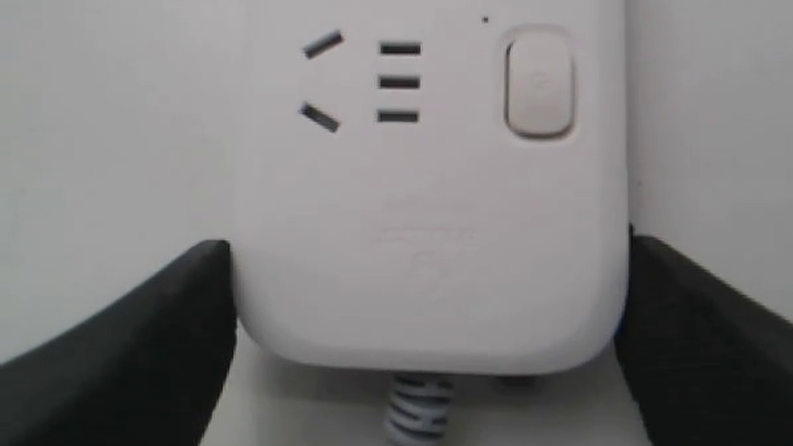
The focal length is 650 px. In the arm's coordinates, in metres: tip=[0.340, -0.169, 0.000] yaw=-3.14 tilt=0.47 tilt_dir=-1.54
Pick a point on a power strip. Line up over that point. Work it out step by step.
Power strip: pixel (425, 182)
Going straight down, the gripper lands at: (430, 311)
Gap right in the image: about -0.001 m
Gap up in the image: about 0.023 m
Image right, in the arm's axes = (cos(yaw), sin(yaw)) = (cos(-3.14), sin(-3.14)) = (-1.000, -0.002)
Image up, in the arm's axes = (-sin(yaw), cos(yaw)) = (0.002, -1.000)
Move = gap right * image right + gap up * image up = -0.001 * (-1.000, -0.002) + 0.023 * (0.002, -1.000) = (0.001, -0.023) m
Target = tip + move = (0.340, -0.169) + (0.001, -0.023) = (0.341, -0.192) m
Distance to move = sqrt(0.001^2 + (-0.023)^2) = 0.023 m
Lined up before the move (within 0.02 m)? 0.023 >= 0.02, so no
